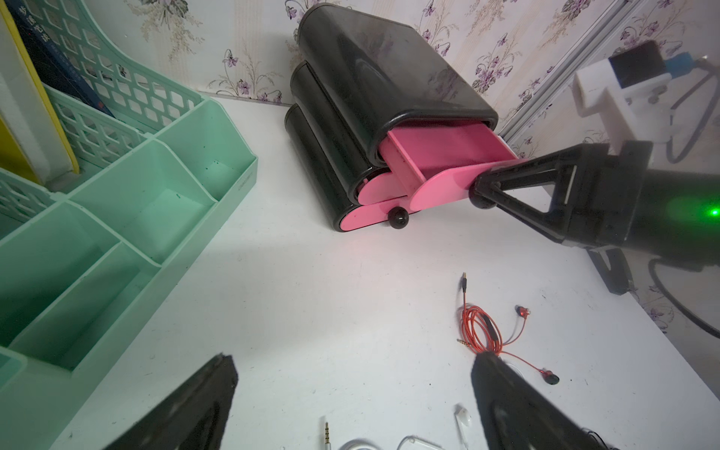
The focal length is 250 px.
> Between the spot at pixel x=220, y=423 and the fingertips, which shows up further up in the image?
the fingertips
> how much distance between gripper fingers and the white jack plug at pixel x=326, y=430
0.184 m
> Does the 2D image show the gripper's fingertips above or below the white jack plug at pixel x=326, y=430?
above
